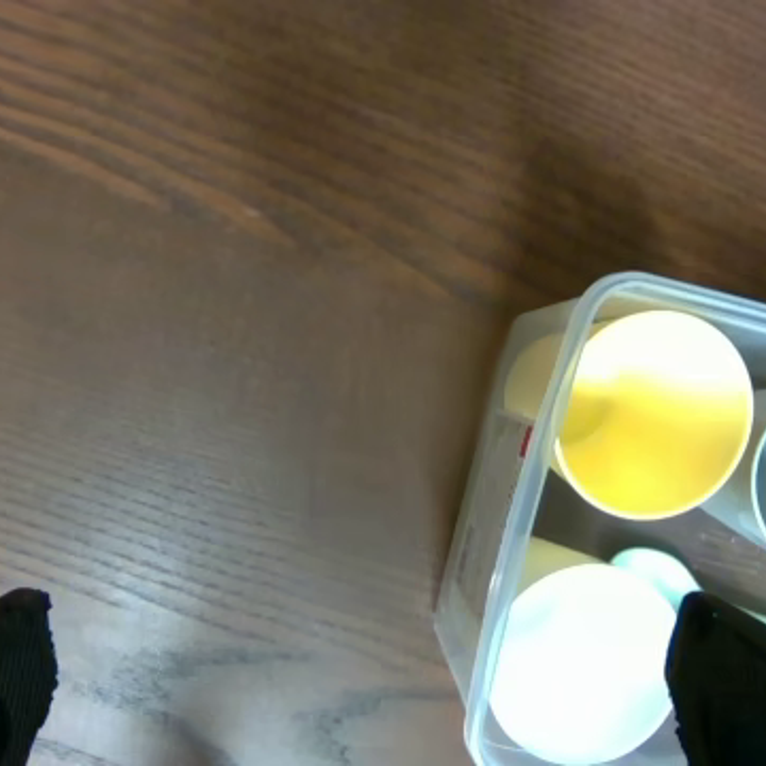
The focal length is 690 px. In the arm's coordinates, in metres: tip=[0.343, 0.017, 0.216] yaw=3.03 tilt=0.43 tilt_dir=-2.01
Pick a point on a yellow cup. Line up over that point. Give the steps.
Yellow cup: pixel (656, 422)
Going straight down, the gripper lands at: (277, 432)
Offset right in the picture ≈ 0.157 m
Offset up in the picture ≈ 0.011 m
Picture right, in the arm's axes = (cos(yaw), sin(yaw)) = (cos(3.03), sin(3.03)) = (-0.994, 0.111)
Picture up, in the arm's axes = (-sin(yaw), cos(yaw)) = (-0.111, -0.994)
Move = offset right × picture right + offset up × picture up = 0.157 × (-0.994, 0.111) + 0.011 × (-0.111, -0.994) = (-0.157, 0.006) m
New position = tip + move = (0.343, 0.017) + (-0.157, 0.006) = (0.186, 0.023) m
Length of the move = √((-0.157)² + 0.006²) = 0.157 m
Lined up to begin with (within 0.02 m)? 0.157 ≥ 0.02, so no
